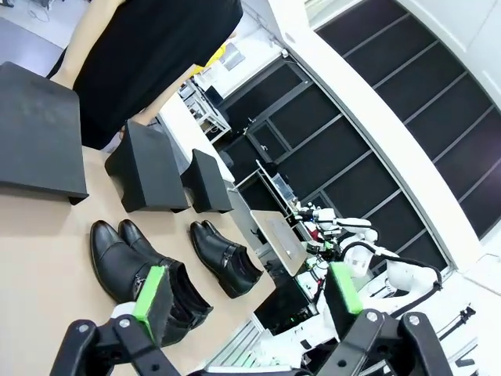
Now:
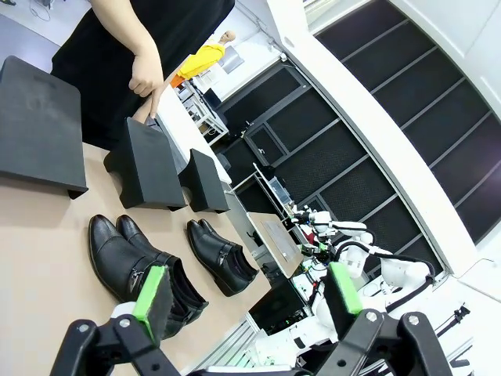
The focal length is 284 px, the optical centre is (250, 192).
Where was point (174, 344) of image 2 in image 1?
[179, 349]
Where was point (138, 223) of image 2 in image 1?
[140, 227]
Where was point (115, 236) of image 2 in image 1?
[117, 243]
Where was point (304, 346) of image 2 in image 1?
[310, 347]
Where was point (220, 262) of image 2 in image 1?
[224, 263]
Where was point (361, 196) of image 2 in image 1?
[364, 191]
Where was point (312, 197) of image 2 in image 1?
[316, 194]
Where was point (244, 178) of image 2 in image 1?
[247, 176]
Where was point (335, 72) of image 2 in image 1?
[337, 67]
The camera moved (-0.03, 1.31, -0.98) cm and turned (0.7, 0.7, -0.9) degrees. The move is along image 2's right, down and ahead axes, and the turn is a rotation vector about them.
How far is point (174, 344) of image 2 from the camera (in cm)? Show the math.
Same point in image 1: (179, 349)
Lens distortion: too large to triangulate
Estimated depth: about 50.8 cm
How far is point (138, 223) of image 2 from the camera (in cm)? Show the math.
Same point in image 1: (140, 227)
Lens distortion: too large to triangulate
Estimated depth: about 67.8 cm
